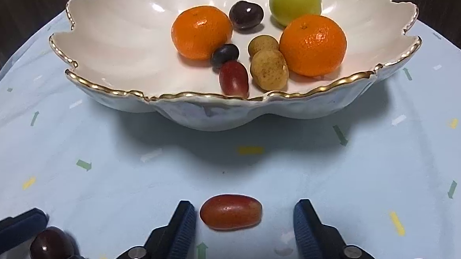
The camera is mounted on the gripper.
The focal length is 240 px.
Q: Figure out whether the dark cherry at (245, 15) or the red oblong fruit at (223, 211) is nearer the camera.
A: The red oblong fruit
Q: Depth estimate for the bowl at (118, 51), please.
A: 6.8 inches
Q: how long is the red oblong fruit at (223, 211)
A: 1.2 inches
